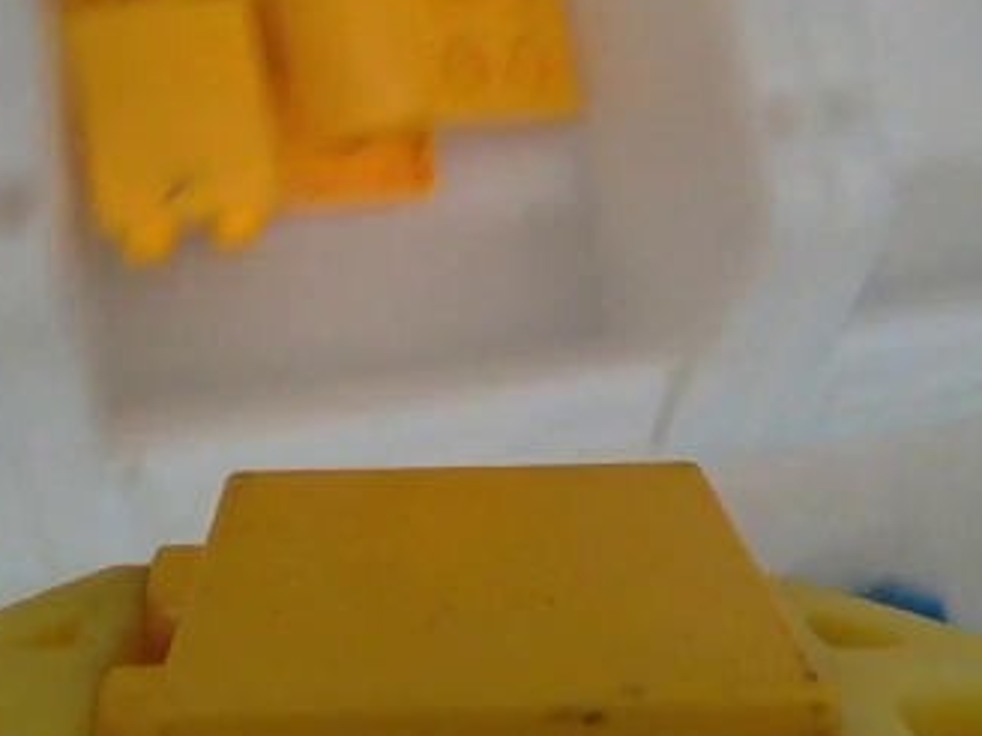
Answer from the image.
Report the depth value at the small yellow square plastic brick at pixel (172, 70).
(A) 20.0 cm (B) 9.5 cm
A
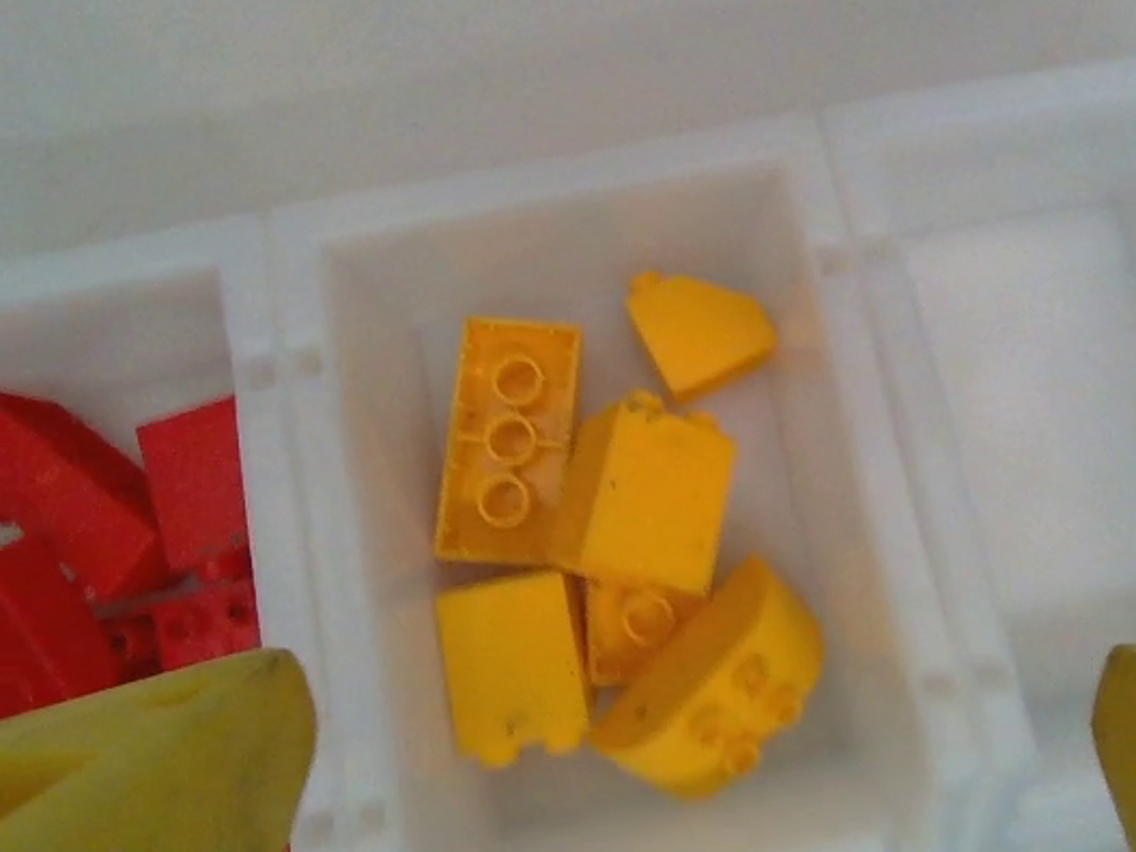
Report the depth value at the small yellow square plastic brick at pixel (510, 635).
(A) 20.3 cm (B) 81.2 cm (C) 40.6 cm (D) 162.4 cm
A
